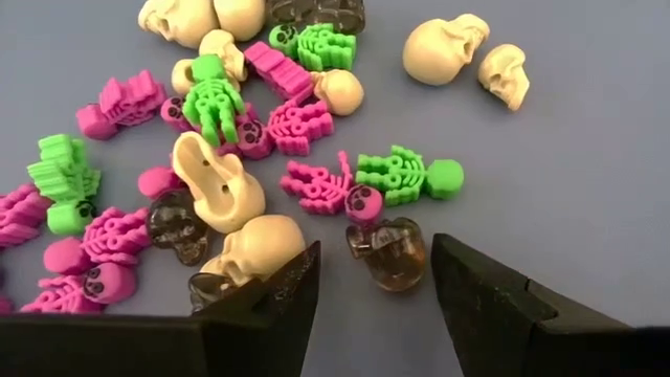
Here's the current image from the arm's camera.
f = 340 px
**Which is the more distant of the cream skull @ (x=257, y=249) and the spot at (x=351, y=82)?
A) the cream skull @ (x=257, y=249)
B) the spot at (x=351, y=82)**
B)

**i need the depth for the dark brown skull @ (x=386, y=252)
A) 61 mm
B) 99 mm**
B)

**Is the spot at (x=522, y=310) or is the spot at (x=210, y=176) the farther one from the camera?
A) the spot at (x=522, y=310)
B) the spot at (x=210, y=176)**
B)

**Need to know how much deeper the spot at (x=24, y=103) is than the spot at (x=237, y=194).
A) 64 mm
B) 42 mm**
B)

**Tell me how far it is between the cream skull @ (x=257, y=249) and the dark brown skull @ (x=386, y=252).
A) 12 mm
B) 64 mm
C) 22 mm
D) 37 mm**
D)

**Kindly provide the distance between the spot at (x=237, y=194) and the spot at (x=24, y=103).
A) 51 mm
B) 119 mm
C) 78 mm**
B)

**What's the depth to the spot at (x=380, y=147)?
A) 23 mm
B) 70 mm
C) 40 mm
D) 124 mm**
D)

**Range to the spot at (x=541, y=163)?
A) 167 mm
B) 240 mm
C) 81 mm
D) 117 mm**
D)

